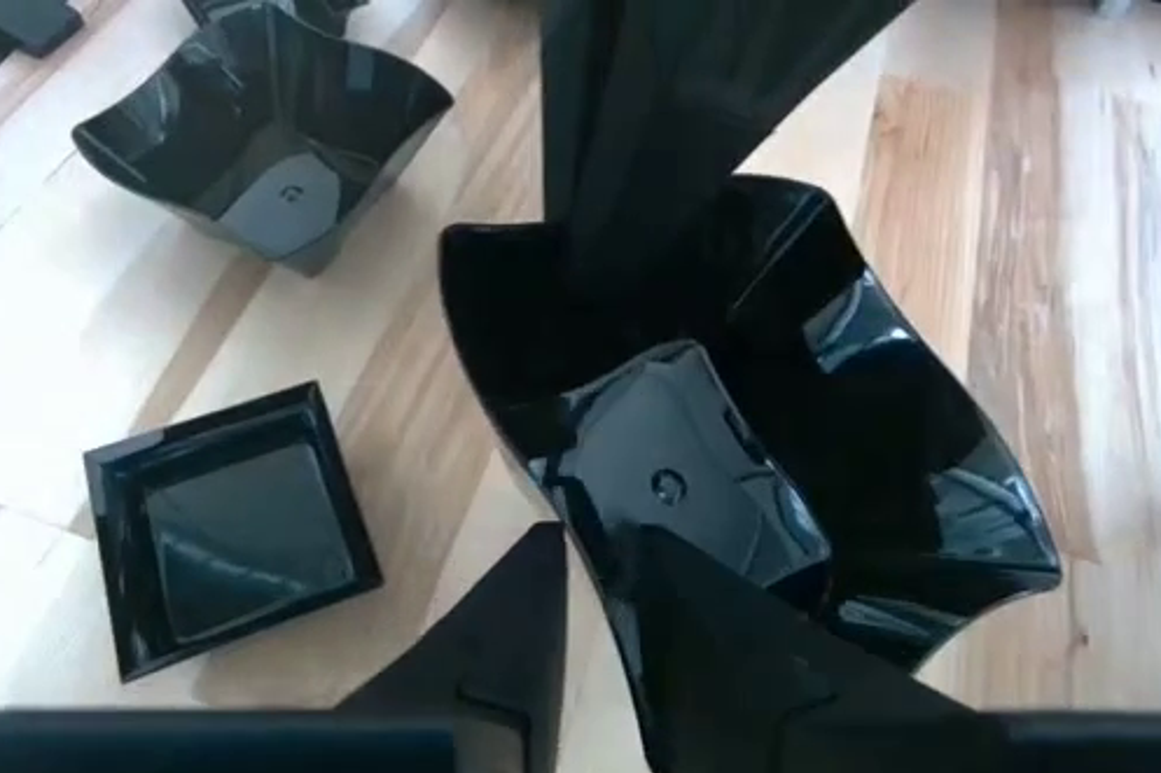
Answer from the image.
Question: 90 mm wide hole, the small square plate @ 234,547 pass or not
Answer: yes

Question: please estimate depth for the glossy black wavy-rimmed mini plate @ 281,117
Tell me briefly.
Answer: Approximately 259 mm.

